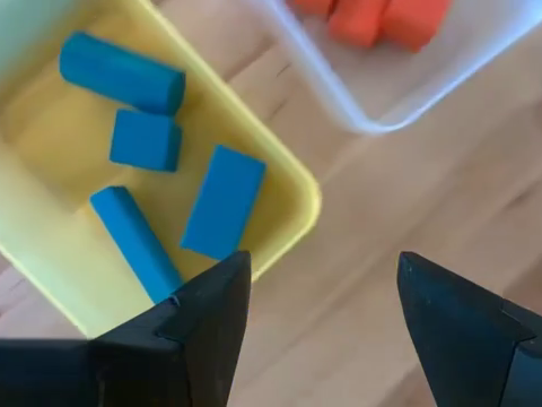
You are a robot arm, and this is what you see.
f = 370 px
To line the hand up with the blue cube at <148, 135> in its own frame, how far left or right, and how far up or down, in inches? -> Move 3.6 inches left and 1.0 inches up.
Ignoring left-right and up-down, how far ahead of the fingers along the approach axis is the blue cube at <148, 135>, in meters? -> Approx. 0.101 meters.
